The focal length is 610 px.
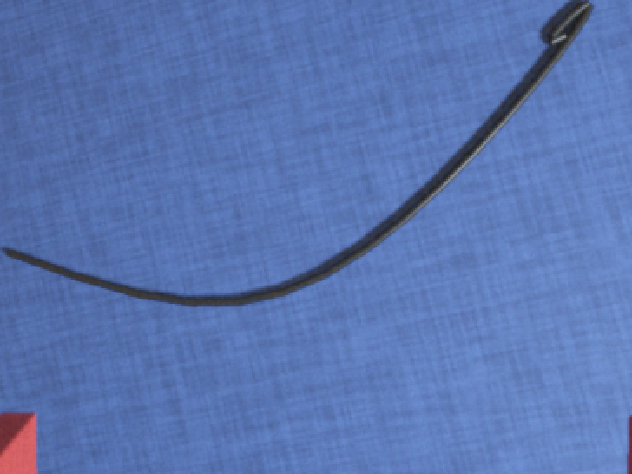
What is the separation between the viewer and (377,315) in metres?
0.37

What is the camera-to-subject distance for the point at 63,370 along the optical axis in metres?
0.38

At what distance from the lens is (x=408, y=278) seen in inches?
14.29

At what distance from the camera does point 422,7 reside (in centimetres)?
35.1

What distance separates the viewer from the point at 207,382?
375mm

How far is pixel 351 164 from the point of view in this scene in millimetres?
360

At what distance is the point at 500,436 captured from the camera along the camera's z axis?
366 mm

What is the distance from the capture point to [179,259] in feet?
1.22

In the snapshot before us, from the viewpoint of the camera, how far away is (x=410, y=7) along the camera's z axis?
352mm
